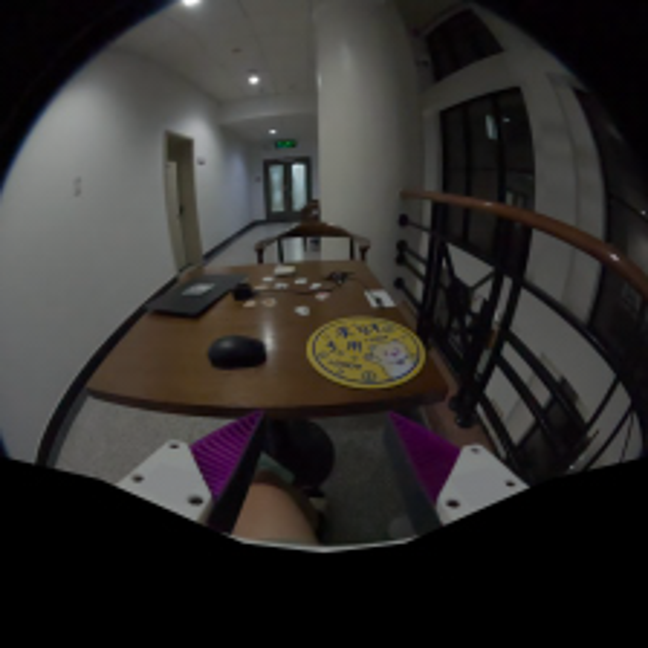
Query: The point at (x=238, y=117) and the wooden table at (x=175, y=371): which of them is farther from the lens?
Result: The point at (x=238, y=117).
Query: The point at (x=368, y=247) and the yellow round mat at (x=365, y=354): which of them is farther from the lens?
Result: The point at (x=368, y=247).
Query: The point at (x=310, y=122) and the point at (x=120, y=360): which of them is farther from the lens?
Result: The point at (x=310, y=122).
